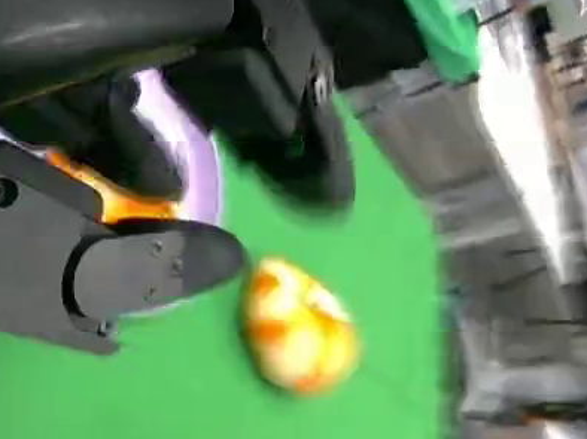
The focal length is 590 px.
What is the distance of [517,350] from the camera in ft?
10.687

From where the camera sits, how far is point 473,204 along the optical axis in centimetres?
272.2

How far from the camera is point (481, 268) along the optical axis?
3.439m

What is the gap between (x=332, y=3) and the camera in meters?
1.024

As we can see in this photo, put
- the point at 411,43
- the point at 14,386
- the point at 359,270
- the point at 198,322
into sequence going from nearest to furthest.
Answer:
the point at 14,386, the point at 198,322, the point at 359,270, the point at 411,43

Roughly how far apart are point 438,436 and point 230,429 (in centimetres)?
33.5

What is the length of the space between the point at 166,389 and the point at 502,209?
2.572 meters

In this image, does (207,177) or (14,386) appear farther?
(207,177)

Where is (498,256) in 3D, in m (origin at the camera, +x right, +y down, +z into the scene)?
(1.202, 0.217, 3.589)

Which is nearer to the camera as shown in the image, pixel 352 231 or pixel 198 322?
pixel 198 322

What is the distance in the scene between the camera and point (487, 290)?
339.7cm

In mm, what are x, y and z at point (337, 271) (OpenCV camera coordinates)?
(41, 50, 575)

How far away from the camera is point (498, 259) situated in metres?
3.577

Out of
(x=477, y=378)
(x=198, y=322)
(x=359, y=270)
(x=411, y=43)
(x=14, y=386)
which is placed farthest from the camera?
(x=477, y=378)

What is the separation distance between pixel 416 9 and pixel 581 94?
267.7 cm

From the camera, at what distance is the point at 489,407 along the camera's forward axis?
8.656 ft

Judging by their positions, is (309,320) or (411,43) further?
(411,43)

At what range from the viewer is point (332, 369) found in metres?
0.437

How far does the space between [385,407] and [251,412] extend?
0.660 feet

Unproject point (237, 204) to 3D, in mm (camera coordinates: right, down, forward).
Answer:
(-46, -12, 472)

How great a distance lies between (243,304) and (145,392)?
11.6 cm

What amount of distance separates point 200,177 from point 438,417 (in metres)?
0.409

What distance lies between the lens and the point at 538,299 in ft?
11.176
